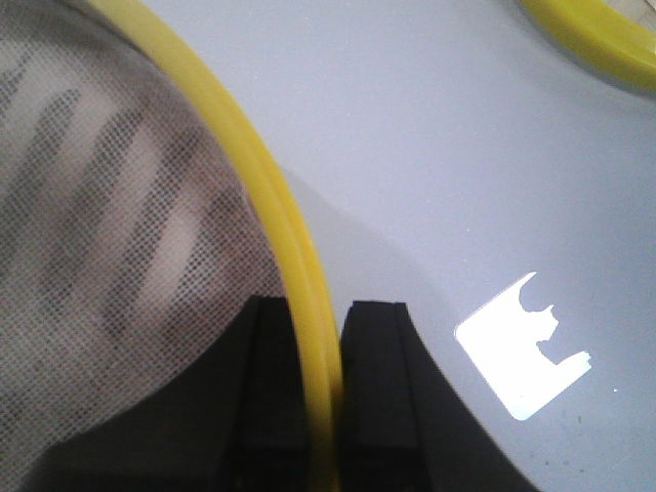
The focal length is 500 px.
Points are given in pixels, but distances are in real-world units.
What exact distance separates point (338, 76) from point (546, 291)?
0.434 ft

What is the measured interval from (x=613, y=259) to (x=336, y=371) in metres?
0.184

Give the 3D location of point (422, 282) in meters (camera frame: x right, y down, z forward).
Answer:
(0.041, 0.026, 0.218)

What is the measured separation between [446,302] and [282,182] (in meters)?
0.147

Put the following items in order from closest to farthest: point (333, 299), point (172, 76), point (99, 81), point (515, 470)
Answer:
1. point (515, 470)
2. point (172, 76)
3. point (99, 81)
4. point (333, 299)

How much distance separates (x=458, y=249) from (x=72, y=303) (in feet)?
0.496

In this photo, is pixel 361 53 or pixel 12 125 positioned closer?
pixel 12 125

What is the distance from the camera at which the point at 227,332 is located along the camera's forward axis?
0.313 feet

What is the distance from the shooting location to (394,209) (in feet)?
0.726

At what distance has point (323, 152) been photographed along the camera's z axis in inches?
8.76

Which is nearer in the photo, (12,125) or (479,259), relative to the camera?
(12,125)

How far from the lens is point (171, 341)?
0.144m

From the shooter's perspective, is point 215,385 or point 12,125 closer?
point 215,385

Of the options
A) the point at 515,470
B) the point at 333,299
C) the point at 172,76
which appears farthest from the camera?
the point at 333,299

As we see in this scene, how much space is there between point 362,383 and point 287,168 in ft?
0.484

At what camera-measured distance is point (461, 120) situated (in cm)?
22.7

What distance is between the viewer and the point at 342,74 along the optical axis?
0.227 m

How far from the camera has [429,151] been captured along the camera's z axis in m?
0.225

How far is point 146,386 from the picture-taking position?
0.144m

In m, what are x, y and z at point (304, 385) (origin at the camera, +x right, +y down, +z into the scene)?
(-0.004, 0.027, 0.084)

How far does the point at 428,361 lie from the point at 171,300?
3.22 inches

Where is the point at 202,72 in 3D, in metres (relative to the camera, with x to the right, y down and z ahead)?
(-0.023, -0.028, 0.092)

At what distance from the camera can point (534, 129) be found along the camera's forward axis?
22.9 cm
